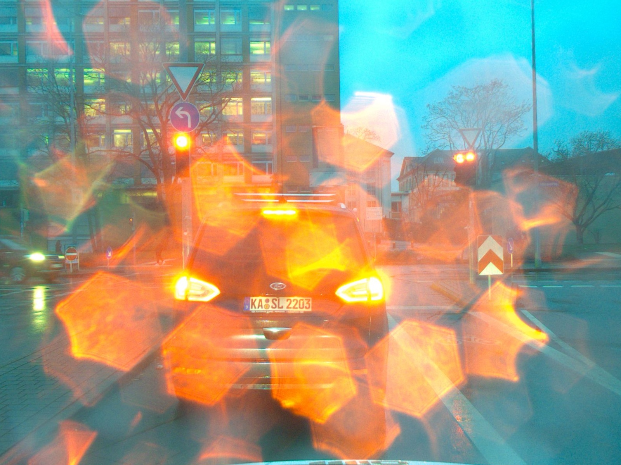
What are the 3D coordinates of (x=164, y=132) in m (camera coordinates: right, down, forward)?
(-2.90, -1.89, 12.53)

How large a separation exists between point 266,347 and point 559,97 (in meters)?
9.44

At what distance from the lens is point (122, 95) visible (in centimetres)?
1226

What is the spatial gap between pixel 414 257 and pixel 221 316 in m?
8.39

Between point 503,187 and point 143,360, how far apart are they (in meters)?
11.0

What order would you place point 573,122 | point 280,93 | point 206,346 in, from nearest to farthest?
point 206,346 < point 573,122 < point 280,93

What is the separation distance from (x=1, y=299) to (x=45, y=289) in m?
1.77

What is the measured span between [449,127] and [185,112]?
260 inches

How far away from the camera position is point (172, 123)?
493 inches

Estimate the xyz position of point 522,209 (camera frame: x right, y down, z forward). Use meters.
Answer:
(4.18, -0.43, 12.24)

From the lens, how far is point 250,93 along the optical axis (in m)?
12.8

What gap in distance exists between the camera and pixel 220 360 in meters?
4.67

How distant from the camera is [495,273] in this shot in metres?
12.4

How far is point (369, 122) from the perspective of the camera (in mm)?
15797

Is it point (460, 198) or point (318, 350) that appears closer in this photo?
point (318, 350)

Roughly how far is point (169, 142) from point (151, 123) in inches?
18.9

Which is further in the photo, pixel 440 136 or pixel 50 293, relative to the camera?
pixel 50 293

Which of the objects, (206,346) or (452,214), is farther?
(452,214)

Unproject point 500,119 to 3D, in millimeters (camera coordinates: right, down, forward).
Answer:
(4651, -2643, 15236)

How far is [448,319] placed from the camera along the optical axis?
12.4 m

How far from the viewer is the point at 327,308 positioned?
15.5 ft

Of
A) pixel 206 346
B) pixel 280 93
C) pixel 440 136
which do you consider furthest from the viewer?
pixel 440 136

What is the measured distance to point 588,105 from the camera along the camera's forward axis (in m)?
11.7
